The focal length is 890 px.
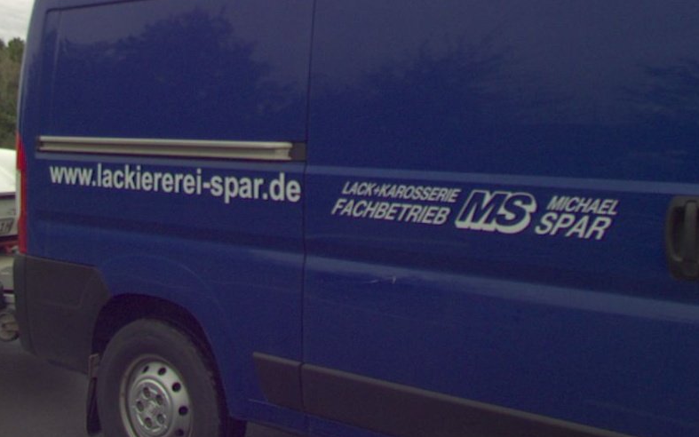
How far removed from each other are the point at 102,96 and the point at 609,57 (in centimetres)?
246

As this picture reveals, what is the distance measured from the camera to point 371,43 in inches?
120

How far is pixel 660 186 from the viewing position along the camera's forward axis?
270cm

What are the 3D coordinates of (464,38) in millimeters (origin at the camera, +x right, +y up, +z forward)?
(369, 570, 2943)

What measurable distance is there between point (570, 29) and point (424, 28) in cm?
170

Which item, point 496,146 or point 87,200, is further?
point 87,200

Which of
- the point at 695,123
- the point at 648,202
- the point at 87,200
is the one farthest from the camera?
the point at 695,123

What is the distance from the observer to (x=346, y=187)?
3.12 metres

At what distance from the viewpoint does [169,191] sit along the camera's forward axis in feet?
11.5

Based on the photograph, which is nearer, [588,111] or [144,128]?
[588,111]

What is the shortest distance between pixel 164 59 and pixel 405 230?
1.28 meters

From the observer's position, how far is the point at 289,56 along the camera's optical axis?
131 inches

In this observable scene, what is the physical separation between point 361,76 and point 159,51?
100 centimetres

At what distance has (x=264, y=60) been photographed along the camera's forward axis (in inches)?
131

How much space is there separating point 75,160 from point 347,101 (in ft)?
4.79

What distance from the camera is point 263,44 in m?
3.24

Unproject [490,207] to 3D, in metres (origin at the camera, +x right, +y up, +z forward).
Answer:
(0.41, 0.04, 2.76)

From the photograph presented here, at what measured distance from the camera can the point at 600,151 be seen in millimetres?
2752

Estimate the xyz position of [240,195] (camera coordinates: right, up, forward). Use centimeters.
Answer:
(-41, 8, 336)

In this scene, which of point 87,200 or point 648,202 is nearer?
point 648,202

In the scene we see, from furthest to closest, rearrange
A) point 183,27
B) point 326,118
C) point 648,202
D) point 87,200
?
point 87,200 > point 183,27 > point 326,118 > point 648,202

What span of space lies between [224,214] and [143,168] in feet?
1.62

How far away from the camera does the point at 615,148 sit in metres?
2.72
